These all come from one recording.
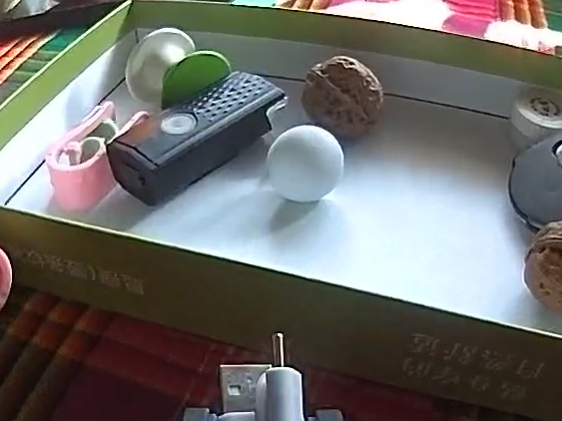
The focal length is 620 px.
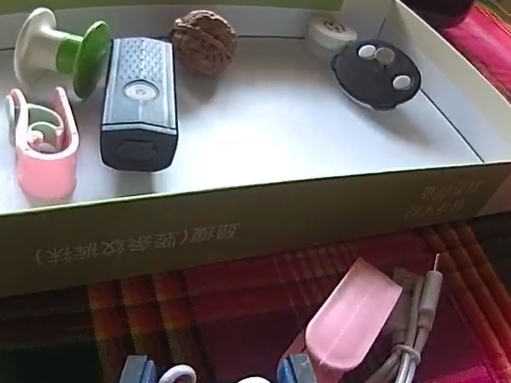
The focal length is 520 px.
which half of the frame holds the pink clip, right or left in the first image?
Left
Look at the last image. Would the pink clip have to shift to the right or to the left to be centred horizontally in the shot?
Left
